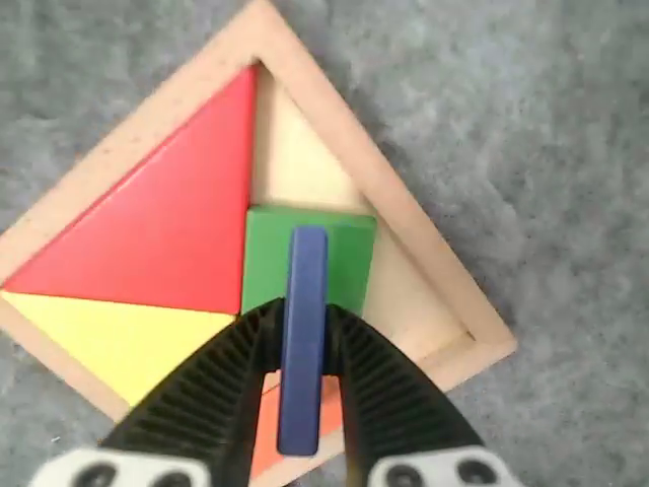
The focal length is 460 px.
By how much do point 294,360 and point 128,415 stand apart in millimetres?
39

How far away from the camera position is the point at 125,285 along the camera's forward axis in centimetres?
13.4

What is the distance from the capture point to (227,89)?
0.112 meters

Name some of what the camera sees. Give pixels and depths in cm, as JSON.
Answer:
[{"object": "yellow triangle", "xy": [123, 340], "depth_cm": 14.4}, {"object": "green square", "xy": [350, 258], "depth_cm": 13.3}, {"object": "tray", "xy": [389, 198], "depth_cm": 13.2}, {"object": "red triangle", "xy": [172, 214], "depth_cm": 12.5}]

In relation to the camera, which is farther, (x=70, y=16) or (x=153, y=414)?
(x=70, y=16)

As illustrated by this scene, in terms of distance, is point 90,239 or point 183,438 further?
point 90,239

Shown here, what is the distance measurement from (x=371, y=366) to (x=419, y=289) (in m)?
0.044

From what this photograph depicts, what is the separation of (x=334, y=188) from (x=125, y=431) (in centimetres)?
7.9

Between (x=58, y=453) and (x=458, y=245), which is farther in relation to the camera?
(x=58, y=453)

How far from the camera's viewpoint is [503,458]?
174 millimetres

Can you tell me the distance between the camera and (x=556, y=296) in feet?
0.480

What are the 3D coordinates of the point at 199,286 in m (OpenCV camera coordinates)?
(-0.040, 0.013, 0.134)

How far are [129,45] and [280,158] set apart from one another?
0.154 feet

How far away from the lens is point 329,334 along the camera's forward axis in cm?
11.9

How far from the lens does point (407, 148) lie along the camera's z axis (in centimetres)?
12.8

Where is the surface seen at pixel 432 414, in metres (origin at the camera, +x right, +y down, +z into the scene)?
(0.019, 0.033, 0.088)

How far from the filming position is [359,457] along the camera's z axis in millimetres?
80

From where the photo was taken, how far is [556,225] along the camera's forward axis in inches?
5.39
